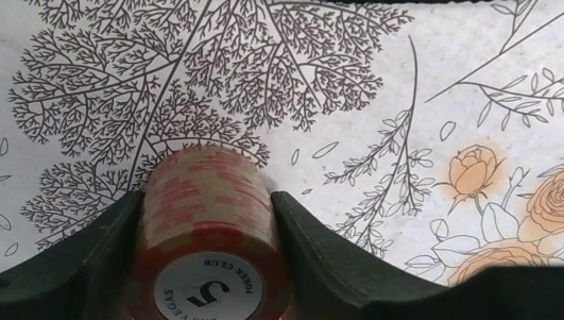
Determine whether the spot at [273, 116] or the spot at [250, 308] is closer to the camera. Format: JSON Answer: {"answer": "spot at [250, 308]"}
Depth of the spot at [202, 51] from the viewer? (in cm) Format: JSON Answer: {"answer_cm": 12.4}
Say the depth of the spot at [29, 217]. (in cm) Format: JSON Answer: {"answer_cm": 14.3}
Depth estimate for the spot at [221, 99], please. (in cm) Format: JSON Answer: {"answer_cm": 13.3}
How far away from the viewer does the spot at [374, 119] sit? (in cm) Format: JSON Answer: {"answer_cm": 14.5}
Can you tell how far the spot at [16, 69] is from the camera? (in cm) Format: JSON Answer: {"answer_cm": 11.8}
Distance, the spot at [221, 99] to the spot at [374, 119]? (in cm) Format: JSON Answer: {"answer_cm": 4.8}
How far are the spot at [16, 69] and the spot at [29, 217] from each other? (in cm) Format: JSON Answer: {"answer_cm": 5.2}
